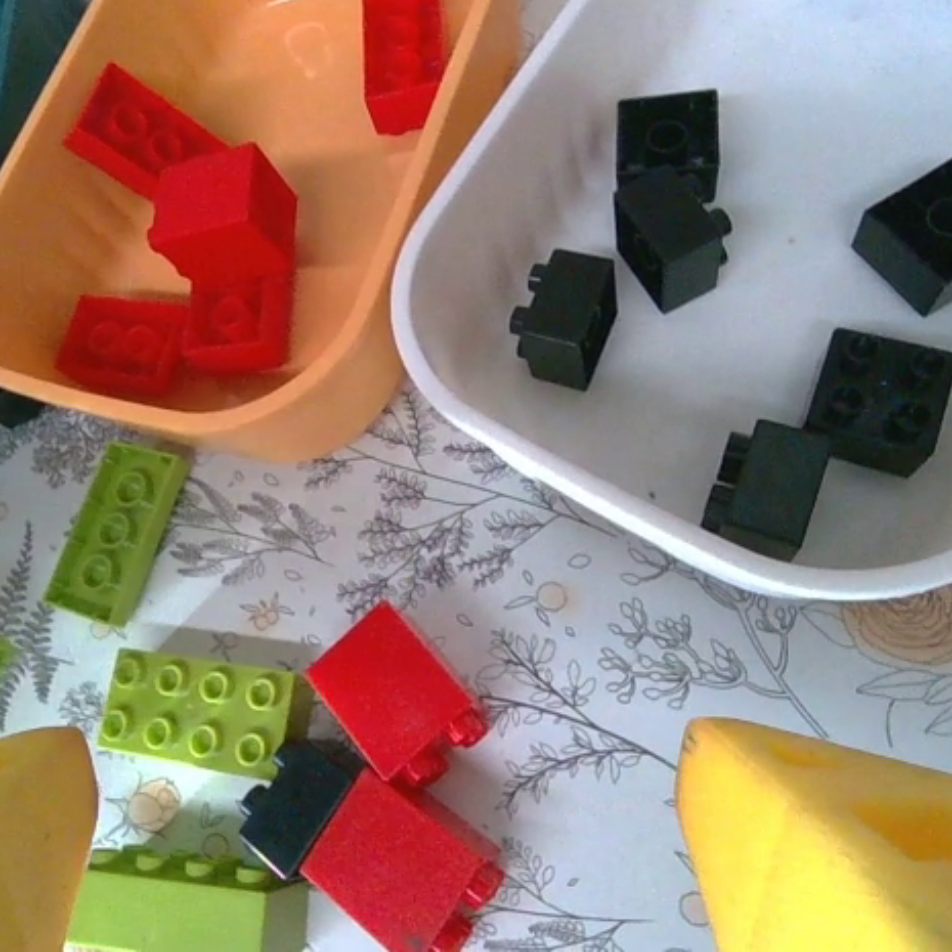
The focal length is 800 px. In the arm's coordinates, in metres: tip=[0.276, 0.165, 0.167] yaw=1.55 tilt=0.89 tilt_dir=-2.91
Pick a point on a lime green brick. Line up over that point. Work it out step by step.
Lime green brick: at (195, 711)
Where the gripper would land: (546, 789)
Offset right in the image ≈ -0.102 m
Offset up in the image ≈ 0.024 m
Image right, in the arm's axes = (cos(yaw), sin(yaw)) = (cos(1.55), sin(1.55)) = (0.021, 1.000)
Image up, in the arm's axes = (-sin(yaw), cos(yaw)) = (-1.000, 0.021)
Move = offset right · image right + offset up · image up = -0.102 · (0.021, 1.000) + 0.024 · (-1.000, 0.021) = (-0.026, -0.101) m
New position = tip + move = (0.276, 0.165) + (-0.026, -0.101) = (0.250, 0.064) m
Length of the move = √((-0.026)² + (-0.101)²) = 0.104 m
Already lined up (within 0.02 m)? 0.104 ≥ 0.02, so no
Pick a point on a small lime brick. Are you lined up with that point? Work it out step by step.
Small lime brick: at (146, 899)
Where the gripper would land: (546, 789)
Offset right in the image ≈ -0.107 m
Offset up in the image ≈ -0.026 m
Image right, in the arm's axes = (cos(yaw), sin(yaw)) = (cos(1.55), sin(1.55)) = (0.021, 1.000)
Image up, in the arm's axes = (-sin(yaw), cos(yaw)) = (-1.000, 0.021)
Move = offset right · image right + offset up · image up = -0.107 · (0.021, 1.000) + (-0.026) · (-1.000, 0.021) = (0.024, -0.108) m
New position = tip + move = (0.276, 0.165) + (0.024, -0.108) = (0.300, 0.057) m
Length of the move = √(0.024² + (-0.108)²) = 0.111 m
Lined up (within 0.02 m)? 0.111 ≥ 0.02, so no
